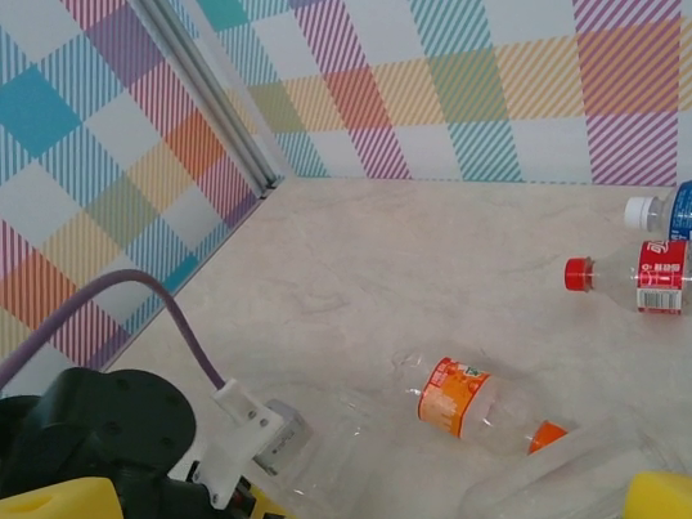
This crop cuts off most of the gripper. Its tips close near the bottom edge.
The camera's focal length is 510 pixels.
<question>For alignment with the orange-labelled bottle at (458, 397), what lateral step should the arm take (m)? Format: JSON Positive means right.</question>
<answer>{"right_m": 0.074}</answer>
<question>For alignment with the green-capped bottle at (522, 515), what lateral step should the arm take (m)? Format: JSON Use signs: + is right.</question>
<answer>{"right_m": 0.107}</answer>
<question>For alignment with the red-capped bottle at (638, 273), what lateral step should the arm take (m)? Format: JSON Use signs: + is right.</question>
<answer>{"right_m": 0.221}</answer>
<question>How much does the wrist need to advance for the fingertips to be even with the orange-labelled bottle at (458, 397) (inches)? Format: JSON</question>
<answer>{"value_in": 10.3}</answer>
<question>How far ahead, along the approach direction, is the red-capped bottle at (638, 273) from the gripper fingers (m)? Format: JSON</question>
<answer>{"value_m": 0.312}</answer>
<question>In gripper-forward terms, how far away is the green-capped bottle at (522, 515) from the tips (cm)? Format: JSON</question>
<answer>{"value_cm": 17.8}</answer>
